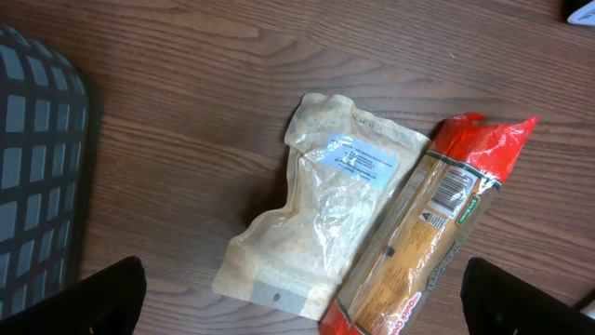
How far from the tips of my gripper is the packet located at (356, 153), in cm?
~20.5 cm
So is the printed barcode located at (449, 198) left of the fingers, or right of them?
right
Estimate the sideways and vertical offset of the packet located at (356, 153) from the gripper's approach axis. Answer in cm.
right by 5.4 cm / down by 4.0 cm
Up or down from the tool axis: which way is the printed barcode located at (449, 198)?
down
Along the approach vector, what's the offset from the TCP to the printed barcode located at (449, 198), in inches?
~6.4 in
